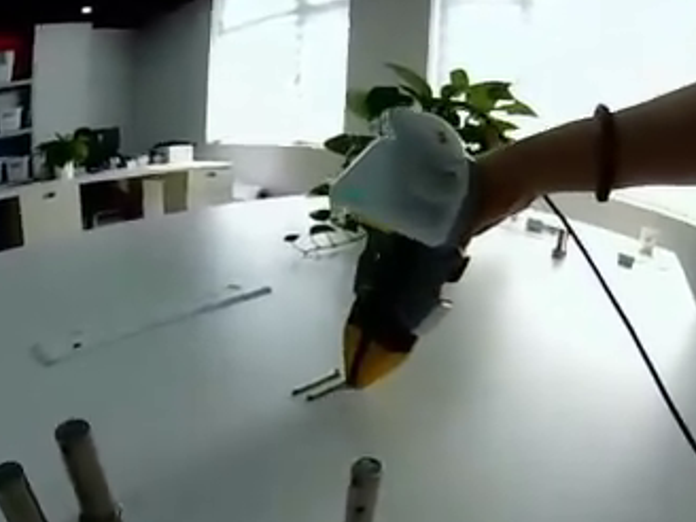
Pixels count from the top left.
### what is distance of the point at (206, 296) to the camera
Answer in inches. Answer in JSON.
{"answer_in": 21.1}

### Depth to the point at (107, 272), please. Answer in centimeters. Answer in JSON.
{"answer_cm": 61.1}

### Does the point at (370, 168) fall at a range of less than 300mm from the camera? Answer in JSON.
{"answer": true}

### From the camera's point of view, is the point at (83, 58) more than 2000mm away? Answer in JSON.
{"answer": true}

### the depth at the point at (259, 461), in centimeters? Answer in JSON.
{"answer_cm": 25.7}

